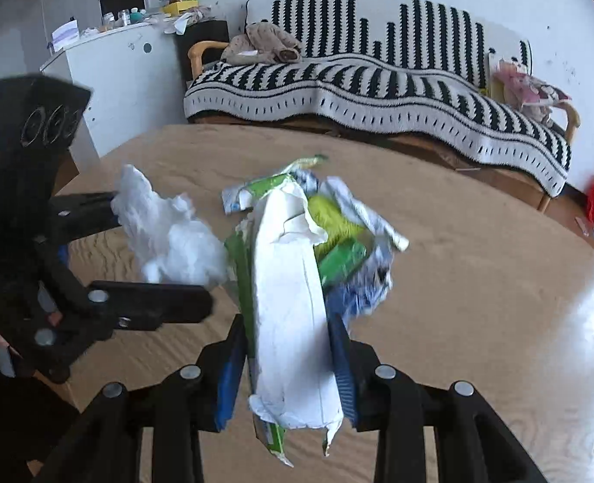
Find the distance between the spot at (117, 158) and the camera.
Roughly 50.0 centimeters.
Give me the range from the camera to the spot at (283, 209).
Roughly 11.3 centimeters.
In this picture, how far from the camera is the spot at (372, 313)?
Roughly 21.9 centimeters.
how about the spot at (348, 393), is it farther than 5 centimeters from the camera
True or false?
True.
